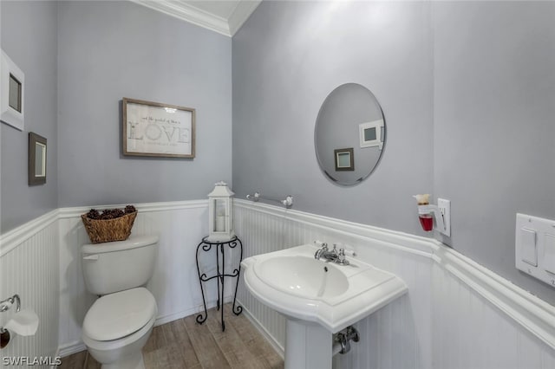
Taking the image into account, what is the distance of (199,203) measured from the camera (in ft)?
6.64

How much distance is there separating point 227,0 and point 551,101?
86.4 inches

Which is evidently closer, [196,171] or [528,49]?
[528,49]

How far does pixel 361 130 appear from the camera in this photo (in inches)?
40.6

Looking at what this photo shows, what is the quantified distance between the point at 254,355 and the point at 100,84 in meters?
2.27

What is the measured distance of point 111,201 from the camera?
1.67 meters

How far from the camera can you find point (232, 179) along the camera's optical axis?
218cm

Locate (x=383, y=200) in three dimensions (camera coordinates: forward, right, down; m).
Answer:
(0.94, 0.46, 0.07)

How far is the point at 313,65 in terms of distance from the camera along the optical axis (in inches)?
49.8

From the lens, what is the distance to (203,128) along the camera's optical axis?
203 centimetres

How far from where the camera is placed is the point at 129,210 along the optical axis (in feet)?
5.31

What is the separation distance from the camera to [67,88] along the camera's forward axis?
1517mm

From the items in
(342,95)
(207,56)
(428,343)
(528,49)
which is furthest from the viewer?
(207,56)

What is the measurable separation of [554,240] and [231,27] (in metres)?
2.50

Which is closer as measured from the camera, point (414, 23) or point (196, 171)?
point (414, 23)

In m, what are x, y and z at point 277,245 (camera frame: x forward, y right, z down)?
(1.57, 0.00, 0.44)

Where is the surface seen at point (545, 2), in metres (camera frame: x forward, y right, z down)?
(0.40, 0.49, -0.33)

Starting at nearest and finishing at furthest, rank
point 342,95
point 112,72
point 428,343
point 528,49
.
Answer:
point 528,49 → point 428,343 → point 342,95 → point 112,72

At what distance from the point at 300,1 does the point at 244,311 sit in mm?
2388

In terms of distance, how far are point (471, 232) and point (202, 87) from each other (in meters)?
2.15

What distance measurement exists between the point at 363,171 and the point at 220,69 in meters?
1.79

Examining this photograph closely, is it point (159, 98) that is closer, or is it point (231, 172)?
point (159, 98)

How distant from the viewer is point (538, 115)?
0.42 m
